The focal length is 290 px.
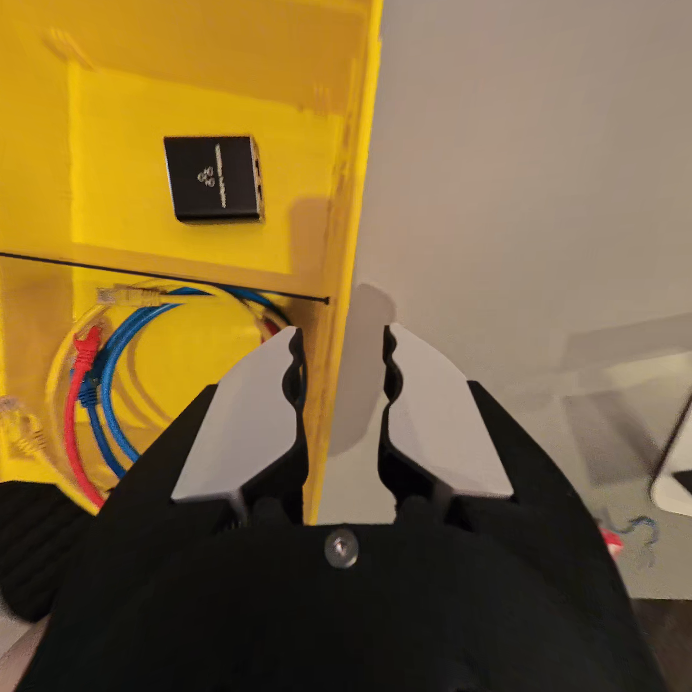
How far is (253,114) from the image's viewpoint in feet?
0.675

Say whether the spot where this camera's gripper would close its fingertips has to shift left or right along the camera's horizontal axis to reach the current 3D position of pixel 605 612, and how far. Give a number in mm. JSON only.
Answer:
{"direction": "right", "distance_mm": 42}

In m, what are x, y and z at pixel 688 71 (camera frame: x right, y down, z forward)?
(0.265, -0.212, 0.224)

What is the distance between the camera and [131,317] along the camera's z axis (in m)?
0.216

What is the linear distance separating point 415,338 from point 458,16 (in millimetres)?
256

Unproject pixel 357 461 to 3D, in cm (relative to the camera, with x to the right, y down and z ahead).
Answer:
(1.0, 10.5, 26.5)

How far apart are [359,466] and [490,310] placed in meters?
0.180

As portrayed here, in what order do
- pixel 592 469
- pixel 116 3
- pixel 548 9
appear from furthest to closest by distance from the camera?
pixel 592 469 → pixel 548 9 → pixel 116 3

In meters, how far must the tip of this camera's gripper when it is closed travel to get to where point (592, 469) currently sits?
0.352

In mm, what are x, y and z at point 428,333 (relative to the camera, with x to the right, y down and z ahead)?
(70, -10, 247)

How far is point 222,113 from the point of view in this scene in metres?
0.204

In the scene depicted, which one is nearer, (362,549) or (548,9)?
(362,549)

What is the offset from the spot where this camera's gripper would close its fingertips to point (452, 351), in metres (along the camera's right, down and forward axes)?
(0.094, 0.012, 0.106)

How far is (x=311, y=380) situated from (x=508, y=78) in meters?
0.266

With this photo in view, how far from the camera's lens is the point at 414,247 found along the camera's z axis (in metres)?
0.233

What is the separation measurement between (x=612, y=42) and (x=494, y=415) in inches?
12.67

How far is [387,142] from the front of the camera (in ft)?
0.714

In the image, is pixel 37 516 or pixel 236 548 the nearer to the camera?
pixel 236 548

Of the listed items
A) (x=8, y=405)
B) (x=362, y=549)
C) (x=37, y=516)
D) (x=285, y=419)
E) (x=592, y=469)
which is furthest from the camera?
(x=592, y=469)

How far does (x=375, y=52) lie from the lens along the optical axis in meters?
0.121

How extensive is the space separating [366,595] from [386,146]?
10.12 inches

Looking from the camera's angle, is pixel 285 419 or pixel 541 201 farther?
pixel 541 201

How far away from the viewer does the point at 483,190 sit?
22.9 centimetres

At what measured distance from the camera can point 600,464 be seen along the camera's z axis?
318mm

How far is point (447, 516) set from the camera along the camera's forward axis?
65 millimetres

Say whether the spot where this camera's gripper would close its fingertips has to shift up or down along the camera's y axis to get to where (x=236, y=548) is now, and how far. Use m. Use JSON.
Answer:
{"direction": "down", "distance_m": 0.042}

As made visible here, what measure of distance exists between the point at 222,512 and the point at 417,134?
0.860ft
